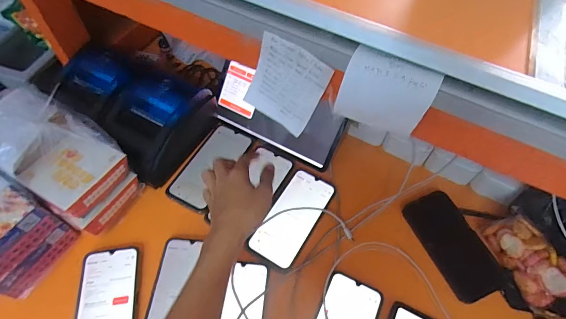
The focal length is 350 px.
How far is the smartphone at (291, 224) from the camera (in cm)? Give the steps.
Opposite edges: (317, 178), (266, 260)
Actual size parallel to the image plane ≈ 15.6 cm
Size in pixels = sqrt((317 - 266)^2 + (260 - 178)^2) = 97 px
Depth = focal length * actual size / size in pixels = 350 * 15.6 / 97 = 56.3 cm
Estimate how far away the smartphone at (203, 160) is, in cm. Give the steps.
Opposite edges: (234, 129), (182, 203)
Actual size parallel to the image plane ≈ 15.8 cm
Size in pixels = sqrt((234 - 182)^2 + (203 - 129)^2) = 90 px
Depth = focal length * actual size / size in pixels = 350 * 15.8 / 90 = 61.4 cm
